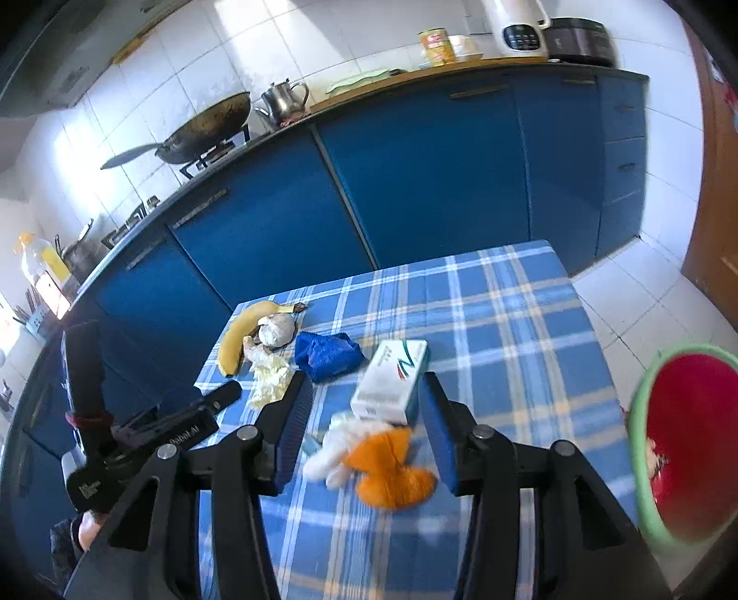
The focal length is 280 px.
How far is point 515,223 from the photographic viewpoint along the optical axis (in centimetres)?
68.5

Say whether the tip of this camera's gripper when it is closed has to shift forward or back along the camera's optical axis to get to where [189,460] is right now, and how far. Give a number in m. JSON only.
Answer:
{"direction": "back", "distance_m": 0.065}

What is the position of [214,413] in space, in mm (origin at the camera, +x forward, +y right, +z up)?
(187, -119, -84)

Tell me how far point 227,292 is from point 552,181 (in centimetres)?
92.5

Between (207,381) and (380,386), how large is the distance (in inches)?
12.12

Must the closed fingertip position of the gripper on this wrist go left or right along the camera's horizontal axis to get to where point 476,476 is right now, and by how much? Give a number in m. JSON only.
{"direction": "right", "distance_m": 0.029}

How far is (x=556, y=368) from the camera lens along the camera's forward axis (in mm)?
215

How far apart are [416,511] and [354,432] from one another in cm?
8.4

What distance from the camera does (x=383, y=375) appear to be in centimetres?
25.0

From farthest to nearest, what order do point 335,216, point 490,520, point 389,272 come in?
1. point 335,216
2. point 389,272
3. point 490,520

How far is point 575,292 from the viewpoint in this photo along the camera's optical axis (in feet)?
0.860

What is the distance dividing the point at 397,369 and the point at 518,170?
0.635 m

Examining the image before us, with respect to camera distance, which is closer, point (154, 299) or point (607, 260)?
point (154, 299)

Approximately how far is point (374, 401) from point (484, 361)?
0.114m

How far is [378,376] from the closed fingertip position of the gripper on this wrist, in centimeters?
12.6

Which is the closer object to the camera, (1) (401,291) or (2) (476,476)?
(2) (476,476)

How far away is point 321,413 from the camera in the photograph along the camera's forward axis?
0.281m

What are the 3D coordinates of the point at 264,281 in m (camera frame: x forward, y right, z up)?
(0.644, -0.245, 0.058)

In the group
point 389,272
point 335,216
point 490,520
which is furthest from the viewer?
point 335,216

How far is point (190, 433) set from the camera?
14.1 cm

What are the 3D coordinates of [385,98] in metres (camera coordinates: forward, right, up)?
(0.445, 0.036, 0.404)

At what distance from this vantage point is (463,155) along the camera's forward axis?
0.547 metres

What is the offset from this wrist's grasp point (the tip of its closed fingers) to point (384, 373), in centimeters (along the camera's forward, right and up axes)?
(12.3, 1.5, -2.5)

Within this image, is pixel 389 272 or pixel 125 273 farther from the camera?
pixel 125 273

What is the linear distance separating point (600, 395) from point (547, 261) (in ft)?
0.634

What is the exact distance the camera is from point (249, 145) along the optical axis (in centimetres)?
44.9

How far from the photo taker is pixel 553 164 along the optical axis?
587mm
